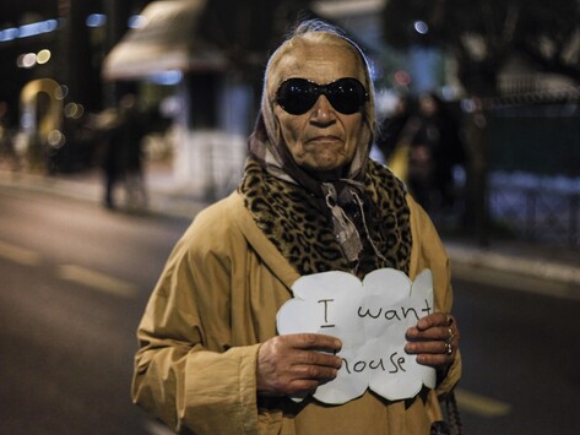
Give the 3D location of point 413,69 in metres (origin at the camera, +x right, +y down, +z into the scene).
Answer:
(3.20, -3.84, 24.65)

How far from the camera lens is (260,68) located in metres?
2.49

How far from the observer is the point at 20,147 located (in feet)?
92.5

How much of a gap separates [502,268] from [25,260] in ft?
19.0

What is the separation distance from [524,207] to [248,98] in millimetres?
10027

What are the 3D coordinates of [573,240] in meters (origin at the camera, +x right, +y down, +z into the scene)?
(3.54, 0.29, 11.84)

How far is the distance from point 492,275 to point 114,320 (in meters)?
4.67

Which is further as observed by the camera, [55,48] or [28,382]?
[55,48]

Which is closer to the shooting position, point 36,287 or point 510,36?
point 36,287

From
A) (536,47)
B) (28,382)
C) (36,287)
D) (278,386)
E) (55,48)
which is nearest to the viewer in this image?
(278,386)

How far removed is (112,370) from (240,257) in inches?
194

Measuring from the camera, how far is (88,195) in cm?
2126

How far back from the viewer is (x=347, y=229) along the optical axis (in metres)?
2.07

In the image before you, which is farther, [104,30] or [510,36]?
[104,30]

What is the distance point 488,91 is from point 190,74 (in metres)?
11.9

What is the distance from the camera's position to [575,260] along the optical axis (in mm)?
10933

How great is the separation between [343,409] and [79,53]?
29831 mm

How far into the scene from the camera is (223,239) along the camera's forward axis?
2017mm

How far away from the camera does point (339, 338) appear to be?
196cm

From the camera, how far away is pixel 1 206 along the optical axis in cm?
1932

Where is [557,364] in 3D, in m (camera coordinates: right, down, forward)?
(1.91, 1.05, 6.79)

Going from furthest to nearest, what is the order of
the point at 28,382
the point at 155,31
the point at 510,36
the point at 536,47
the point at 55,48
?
the point at 55,48
the point at 155,31
the point at 536,47
the point at 510,36
the point at 28,382

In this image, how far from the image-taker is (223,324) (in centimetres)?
205
